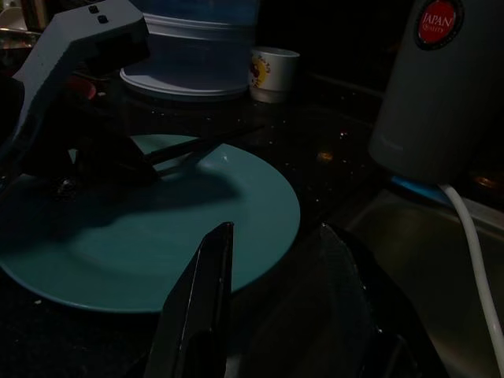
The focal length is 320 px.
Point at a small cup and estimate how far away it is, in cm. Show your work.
Position in the image: (272, 70)
Opposite edges: (249, 71), (292, 78)
Span in pixels = sqrt((292 - 249)^2 + (78 - 71)^2) = 44 px
True span: about 7.4 cm
Distance = focal length * true span / span in pixels = 320 * 7.4 / 44 = 53.8 cm
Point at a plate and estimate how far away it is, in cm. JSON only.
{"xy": [111, 251], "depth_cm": 20.6}
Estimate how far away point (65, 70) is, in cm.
18.3
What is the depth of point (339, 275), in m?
0.092
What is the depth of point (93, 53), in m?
0.187
